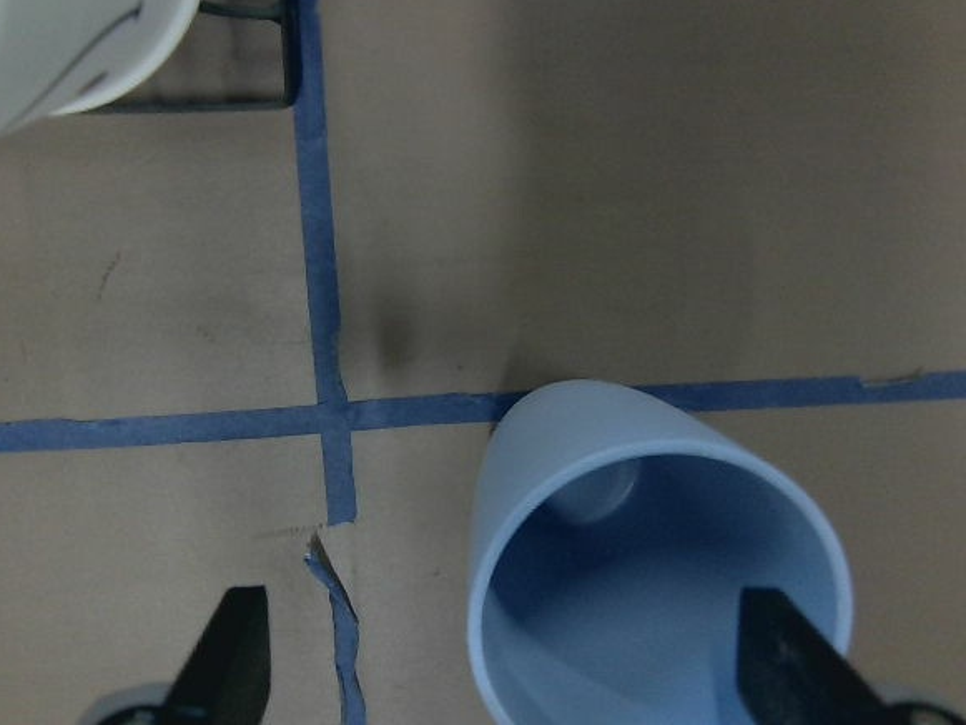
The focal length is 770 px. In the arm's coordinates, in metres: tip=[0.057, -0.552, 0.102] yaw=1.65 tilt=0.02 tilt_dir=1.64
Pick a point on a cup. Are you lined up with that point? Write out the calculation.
Cup: at (624, 529)
Where the gripper would land: (497, 602)
Offset right in the picture ≈ 0.048 m
Offset up in the picture ≈ -0.021 m (measured parallel to the ground, though from here the point appears above the landing spot)
Picture right, in the arm's axes = (cos(yaw), sin(yaw)) = (cos(1.65), sin(1.65)) = (-0.079, 0.997)
Picture up, in the arm's axes = (-sin(yaw), cos(yaw)) = (-0.997, -0.079)
Move = offset right × picture right + offset up × picture up = 0.048 × (-0.079, 0.997) + (-0.021) × (-0.997, -0.079) = (0.017, 0.050) m
Target = tip + move = (0.057, -0.552) + (0.017, 0.050) = (0.074, -0.502) m
Distance to move = √(0.017² + 0.050²) = 0.053 m
Lined up (within 0.02 m)? 0.053 ≥ 0.02, so no
